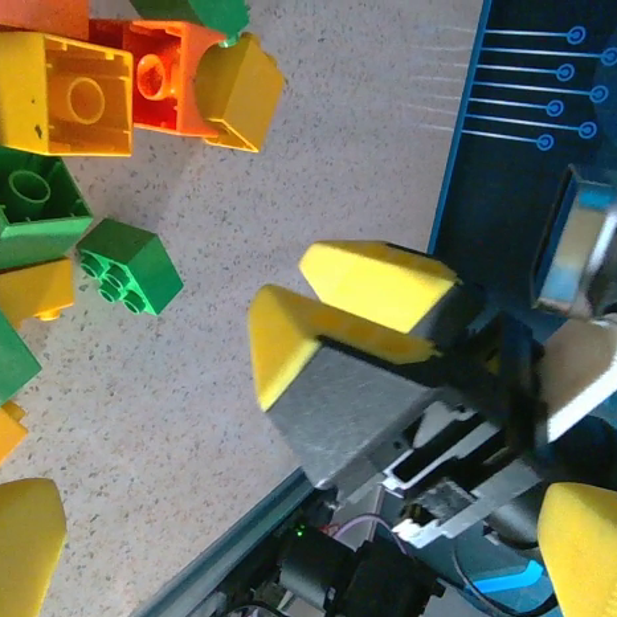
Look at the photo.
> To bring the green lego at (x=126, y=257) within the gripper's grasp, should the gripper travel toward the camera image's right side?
No
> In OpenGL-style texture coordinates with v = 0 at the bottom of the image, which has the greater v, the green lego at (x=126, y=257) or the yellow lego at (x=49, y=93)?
The yellow lego
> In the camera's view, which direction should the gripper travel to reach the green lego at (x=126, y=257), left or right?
Left
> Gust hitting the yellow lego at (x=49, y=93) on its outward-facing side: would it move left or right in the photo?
Right
